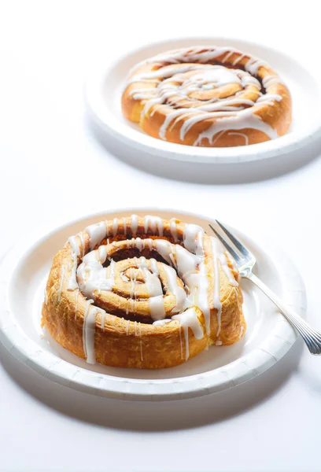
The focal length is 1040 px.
Q: Does the cinnamon roll located at (142, 293) have a width larger than 0.051 m?
A: Yes.
